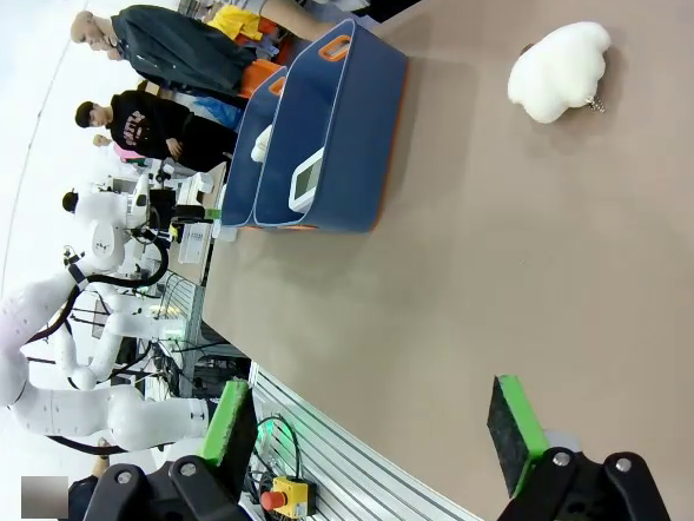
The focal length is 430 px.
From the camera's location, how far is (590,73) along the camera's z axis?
0.879ft

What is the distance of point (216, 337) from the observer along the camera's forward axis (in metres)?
2.102

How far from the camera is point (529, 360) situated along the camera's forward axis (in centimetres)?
31.4

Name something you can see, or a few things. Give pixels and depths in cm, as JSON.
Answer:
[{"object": "baskets", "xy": [344, 140], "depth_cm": 47.2}]

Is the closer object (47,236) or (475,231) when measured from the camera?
(475,231)

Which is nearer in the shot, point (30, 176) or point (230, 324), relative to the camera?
point (230, 324)

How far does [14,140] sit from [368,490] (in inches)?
212.78

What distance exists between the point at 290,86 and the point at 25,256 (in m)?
4.993

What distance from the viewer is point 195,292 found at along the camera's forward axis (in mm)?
2000

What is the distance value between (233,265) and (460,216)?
0.681m

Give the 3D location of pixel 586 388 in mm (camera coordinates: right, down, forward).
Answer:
(173, 91, 266)

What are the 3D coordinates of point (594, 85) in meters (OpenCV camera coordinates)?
(0.189, -0.137, 0.272)

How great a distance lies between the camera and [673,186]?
9.16 inches

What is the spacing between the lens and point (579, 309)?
0.286 metres

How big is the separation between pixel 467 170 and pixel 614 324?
0.213 meters

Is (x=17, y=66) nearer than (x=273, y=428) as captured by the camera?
No

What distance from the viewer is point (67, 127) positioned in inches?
164.85

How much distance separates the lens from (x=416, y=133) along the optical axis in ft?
1.598
